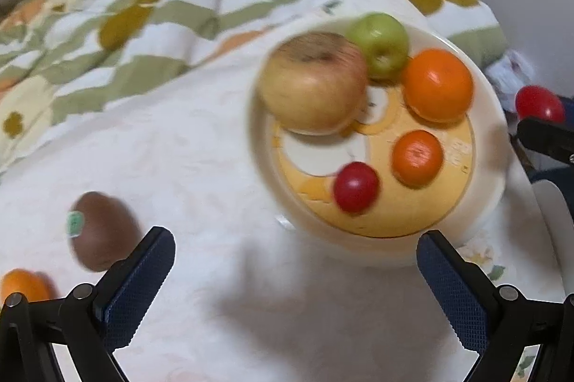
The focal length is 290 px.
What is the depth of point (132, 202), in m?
0.203
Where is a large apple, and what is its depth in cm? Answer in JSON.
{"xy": [313, 83], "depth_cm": 16.2}
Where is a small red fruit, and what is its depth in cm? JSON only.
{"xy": [356, 187], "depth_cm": 17.4}
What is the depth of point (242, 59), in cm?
26.5
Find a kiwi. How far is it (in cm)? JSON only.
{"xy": [100, 232], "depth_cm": 15.9}
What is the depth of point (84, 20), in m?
0.527
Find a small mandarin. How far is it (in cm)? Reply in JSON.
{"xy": [416, 158], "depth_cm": 17.5}
